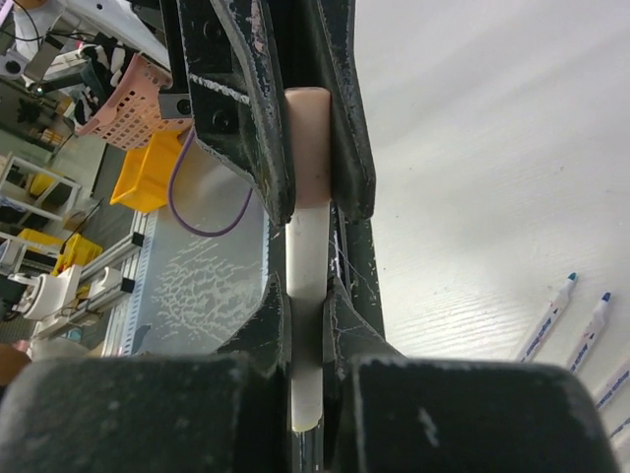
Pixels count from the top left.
Input: Kindly provide the distance between the surface at <47, 159> and the surface at <123, 173>. I need it in cm. Reply in plain English.
Output: That's roughly 451.0cm.
Input: I want to know how far the surface at <50, 205> is from the camera. I need it in cm. Reply in plain English.
Output: Looks like 426.9cm.
Input: What is the depth value of the surface at <203, 144>? I need it in cm. Reply in plain English.
Output: Estimated at 13.9cm.
Input: Distance from camera: which is greater, the surface at <123, 173> or the surface at <47, 159>? Reply in plain English.
Output: The surface at <47, 159> lies farther out.
Input: From the camera, how far is the surface at <622, 347>? I need it in cm. Reply in plain English.
Output: Its depth is about 25.8cm.
Input: Checking: how far is the surface at <101, 203> from my camera right now? I need it in cm. Reply in plain English.
Output: Around 373.5cm.
Input: Checking: how far is the surface at <101, 203> from the surface at <283, 409>? I need it in cm. Reply in plain English.
Output: Somewhere around 424.4cm.
